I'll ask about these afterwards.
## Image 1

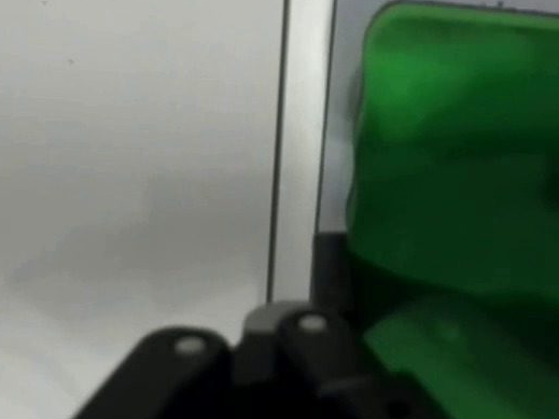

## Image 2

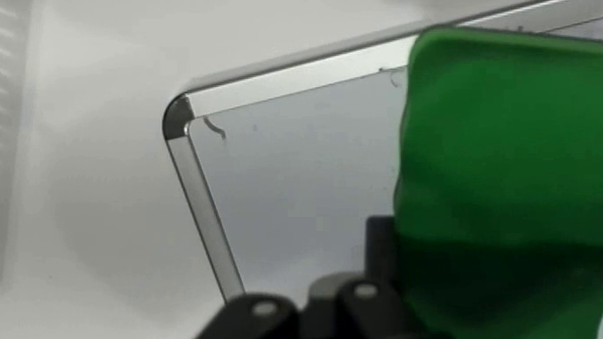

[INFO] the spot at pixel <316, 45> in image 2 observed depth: 30.6 cm
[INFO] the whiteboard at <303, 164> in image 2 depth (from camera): 32.3 cm
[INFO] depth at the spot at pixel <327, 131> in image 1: 21.3 cm
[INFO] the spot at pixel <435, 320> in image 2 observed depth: 15.0 cm
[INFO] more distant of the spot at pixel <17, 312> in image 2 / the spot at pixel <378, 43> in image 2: the spot at pixel <17, 312> in image 2
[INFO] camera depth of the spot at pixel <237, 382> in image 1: 11.8 cm
